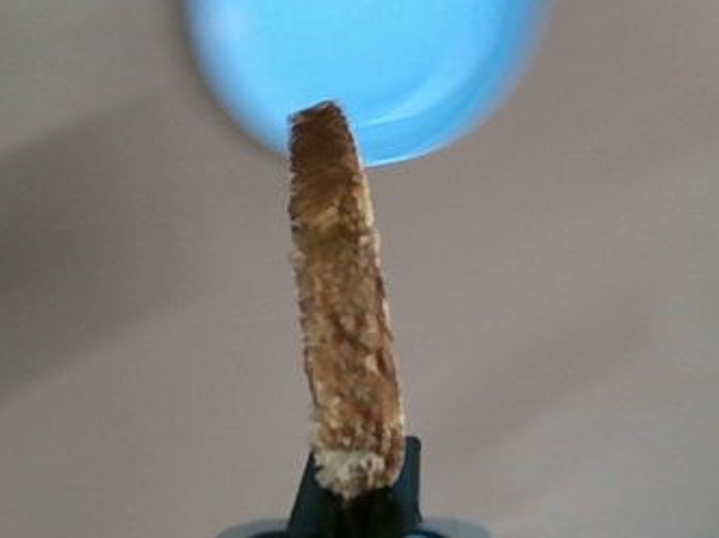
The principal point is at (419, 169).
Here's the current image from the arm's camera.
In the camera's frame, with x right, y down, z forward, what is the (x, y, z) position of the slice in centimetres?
-1.2, 1.9, 13.1

